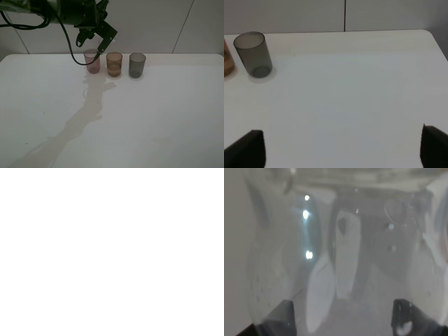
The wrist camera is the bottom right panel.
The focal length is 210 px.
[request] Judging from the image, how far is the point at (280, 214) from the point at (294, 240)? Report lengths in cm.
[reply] 3.8 cm.
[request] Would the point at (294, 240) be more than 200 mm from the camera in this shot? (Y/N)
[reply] Y.
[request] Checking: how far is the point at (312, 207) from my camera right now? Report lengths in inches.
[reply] 10.3 in.
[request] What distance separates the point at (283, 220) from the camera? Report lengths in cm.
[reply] 25.9 cm.
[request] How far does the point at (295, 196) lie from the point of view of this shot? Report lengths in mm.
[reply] 263 mm.
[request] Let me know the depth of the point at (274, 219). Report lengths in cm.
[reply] 26.0 cm.
